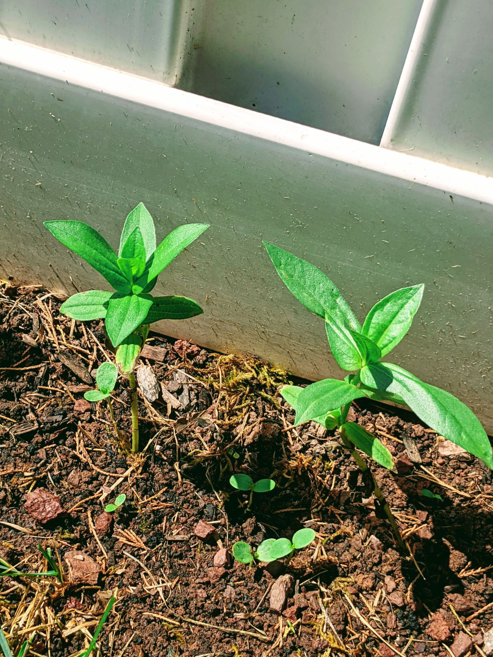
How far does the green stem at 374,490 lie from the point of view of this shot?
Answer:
Approximately 402 millimeters.
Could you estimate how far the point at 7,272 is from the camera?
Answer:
Approximately 483 millimeters.
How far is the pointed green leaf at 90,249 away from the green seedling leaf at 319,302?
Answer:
Approximately 105 millimeters.
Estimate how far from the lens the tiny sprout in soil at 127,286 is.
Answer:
Approximately 363 millimeters.
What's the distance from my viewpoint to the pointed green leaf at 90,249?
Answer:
Approximately 356 millimeters.
